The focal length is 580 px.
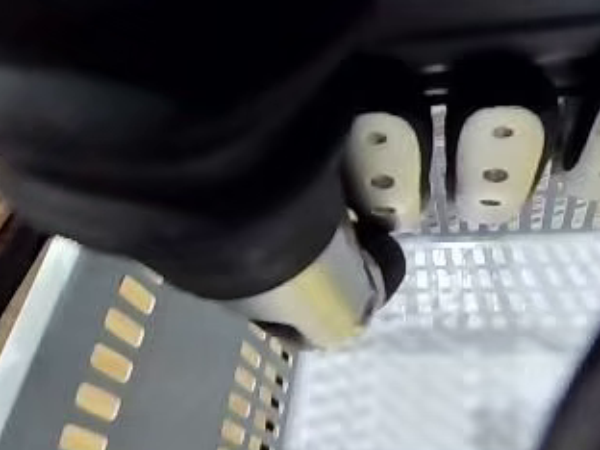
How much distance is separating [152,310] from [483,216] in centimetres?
16.6

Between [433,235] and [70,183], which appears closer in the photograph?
[70,183]

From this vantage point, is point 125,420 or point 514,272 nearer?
point 125,420

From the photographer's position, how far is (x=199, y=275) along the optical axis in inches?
3.08

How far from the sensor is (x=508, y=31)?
0.071m

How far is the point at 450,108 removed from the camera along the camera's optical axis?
8.1 cm

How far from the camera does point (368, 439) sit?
31.7 cm

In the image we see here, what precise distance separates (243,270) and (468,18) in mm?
43

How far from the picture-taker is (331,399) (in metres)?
0.337

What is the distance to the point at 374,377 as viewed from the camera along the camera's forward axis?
1.109 ft

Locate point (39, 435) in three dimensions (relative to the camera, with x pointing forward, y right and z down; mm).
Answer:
(180, -74, 61)

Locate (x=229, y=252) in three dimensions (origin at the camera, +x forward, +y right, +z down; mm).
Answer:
(74, -8, 3)

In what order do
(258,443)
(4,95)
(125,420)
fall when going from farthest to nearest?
(258,443), (125,420), (4,95)

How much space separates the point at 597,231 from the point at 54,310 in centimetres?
29.4

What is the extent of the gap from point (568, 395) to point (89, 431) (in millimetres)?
182

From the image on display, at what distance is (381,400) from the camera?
0.328 m

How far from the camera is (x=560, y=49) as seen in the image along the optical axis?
0.073 m

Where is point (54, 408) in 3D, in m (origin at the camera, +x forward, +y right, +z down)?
(0.188, -0.073, 0.056)

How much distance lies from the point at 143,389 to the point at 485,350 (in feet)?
0.629

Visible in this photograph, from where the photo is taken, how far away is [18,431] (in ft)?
0.567

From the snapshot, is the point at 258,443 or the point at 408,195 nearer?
the point at 408,195

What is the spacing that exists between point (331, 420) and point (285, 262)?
274 millimetres

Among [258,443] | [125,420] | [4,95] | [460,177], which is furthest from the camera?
[258,443]
